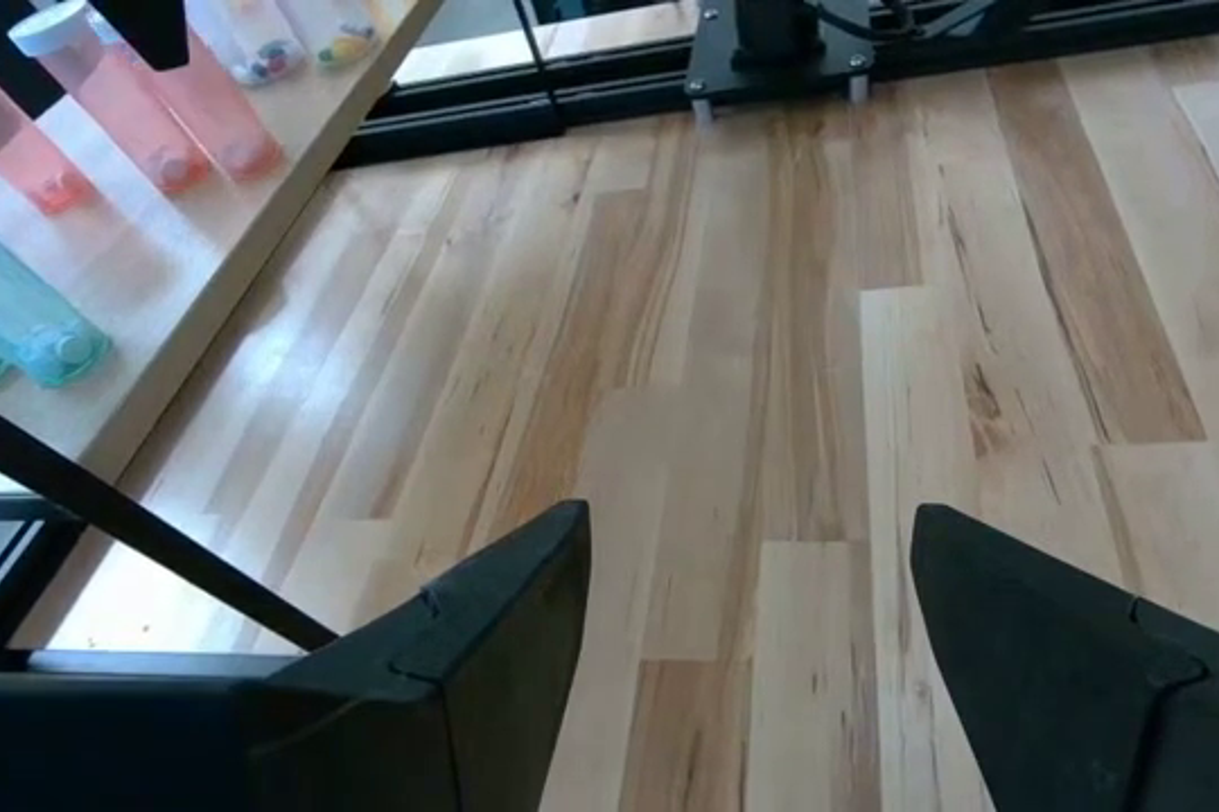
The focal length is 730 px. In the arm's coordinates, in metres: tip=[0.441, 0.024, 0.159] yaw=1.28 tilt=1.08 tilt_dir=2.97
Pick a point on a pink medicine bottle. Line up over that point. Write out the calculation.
Pink medicine bottle: pixel (195, 89)
Where the gripper would land: (848, 808)
Error right in the image ≈ -0.207 m
Error up in the image ≈ 0.219 m
Image right, in the arm's axes = (cos(yaw), sin(yaw)) = (cos(1.28), sin(1.28)) = (0.287, 0.958)
Image up, in the arm's axes = (-sin(yaw), cos(yaw)) = (-0.958, 0.287)
Move = error right · image right + error up · image up = -0.207 · (0.287, 0.958) + 0.219 · (-0.958, 0.287) = (-0.269, -0.135) m
Target = tip + move = (0.441, 0.024) + (-0.269, -0.135) = (0.172, -0.111) m
Distance to move = √((-0.269)² + (-0.135)²) = 0.301 m
Lined up to begin with (within 0.02 m)? 0.301 ≥ 0.02, so no
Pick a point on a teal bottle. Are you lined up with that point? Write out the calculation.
Teal bottle: pixel (34, 334)
Where the gripper would land: (848, 808)
Error right in the image ≈ -0.211 m
Error up in the image ≈ 0.099 m
Image right, in the arm's axes = (cos(yaw), sin(yaw)) = (cos(1.28), sin(1.28)) = (0.287, 0.958)
Image up, in the arm's axes = (-sin(yaw), cos(yaw)) = (-0.958, 0.287)
Move = error right · image right + error up · image up = -0.211 · (0.287, 0.958) + 0.099 · (-0.958, 0.287) = (-0.155, -0.174) m
Target = tip + move = (0.441, 0.024) + (-0.155, -0.174) = (0.286, -0.150) m
Distance to move = √((-0.155)² + (-0.174)²) = 0.233 m
Lined up (within 0.02 m)? 0.233 ≥ 0.02, so no
